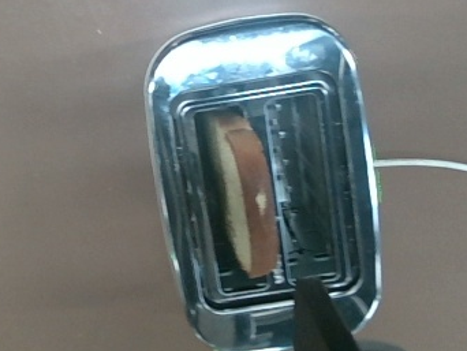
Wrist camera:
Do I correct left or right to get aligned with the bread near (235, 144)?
Right
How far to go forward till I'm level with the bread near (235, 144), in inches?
7.0 in
